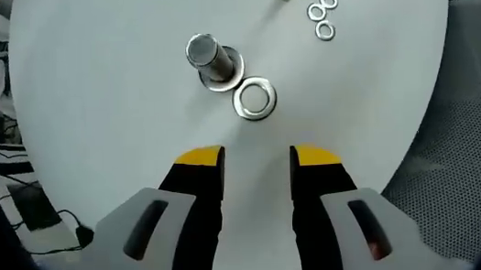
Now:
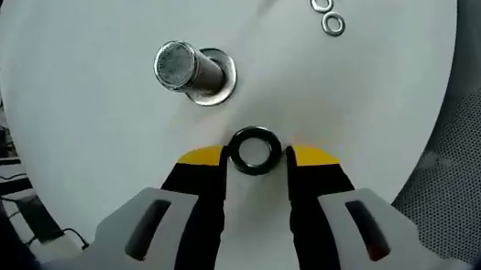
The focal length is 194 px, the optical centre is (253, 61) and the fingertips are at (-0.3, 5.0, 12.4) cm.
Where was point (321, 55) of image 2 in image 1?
[316, 58]
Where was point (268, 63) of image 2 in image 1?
[270, 61]
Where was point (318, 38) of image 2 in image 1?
[313, 43]
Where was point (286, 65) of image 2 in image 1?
[285, 63]
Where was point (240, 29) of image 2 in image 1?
[248, 32]
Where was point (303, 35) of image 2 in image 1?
[300, 40]
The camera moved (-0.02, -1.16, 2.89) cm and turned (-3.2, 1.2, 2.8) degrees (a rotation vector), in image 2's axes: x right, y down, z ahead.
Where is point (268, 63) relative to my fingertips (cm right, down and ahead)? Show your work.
Same point in image 1: (270, 61)
Lens distortion: small
Without the rotation = (270, 61) rotated by (3.2, -1.2, -2.8) degrees = (266, 49)
Disparity in y = 49 - 63 = -14 px
Pixels from centre = 49 - 61 = -12 px
Depth = (focal length * move down - pixels from centre * move ahead) / disparity = (194 * (-1.16) - (-12) * 2.89) / (-14) = (-225.04 - (-34.68)) / (-14) = -190.36 / (-14) = 13.6 cm
Right of the camera = (x - centre x) * depth / focal length = (268 - 253) * 13.6 / 194 = 1.1 cm
Down from the camera = (y - centre y) * depth / focal length = (63 - 61) * 13.6 / 194 = 0.1 cm
Offset = (right, down, depth) - fingertips = (1.1, 0.1, 13.6) - (-0.3, 5.0, 12.4) = (1.4, -4.9, 1.2) cm
Between the fingers? no
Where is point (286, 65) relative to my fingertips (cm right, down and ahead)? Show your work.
Same point in image 1: (285, 63)
Lens distortion: small
Without the rotation = (285, 63) rotated by (3.2, -1.2, -2.8) degrees = (281, 51)
Disparity in y = 51 - 65 = -14 px
Pixels from centre = 51 - 61 = -10 px
Depth = (focal length * move down - pixels from centre * move ahead) / disparity = (194 * (-1.16) - (-10) * 2.89) / (-14) = (-225.04 - (-28.9)) / (-14) = -196.14 / (-14) = 14.0 cm
Right of the camera = (x - centre x) * depth / focal length = (286 - 253) * 14.0 / 194 = 2.4 cm
Down from the camera = (y - centre y) * depth / focal length = (65 - 61) * 14.0 / 194 = 0.3 cm
Offset = (right, down, depth) - fingertips = (2.4, 0.3, 14.0) - (-0.3, 5.0, 12.4) = (2.7, -4.7, 1.6) cm
Between the fingers? no
